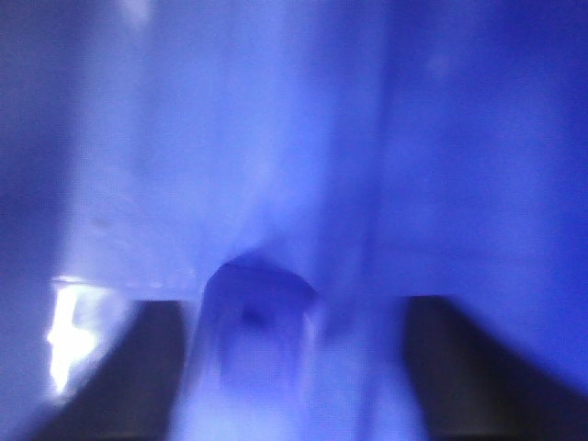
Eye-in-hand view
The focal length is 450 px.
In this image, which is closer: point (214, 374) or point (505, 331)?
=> Going with point (214, 374).
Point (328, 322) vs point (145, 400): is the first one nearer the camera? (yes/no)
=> no
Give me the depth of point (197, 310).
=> Somewhere near 7 in.
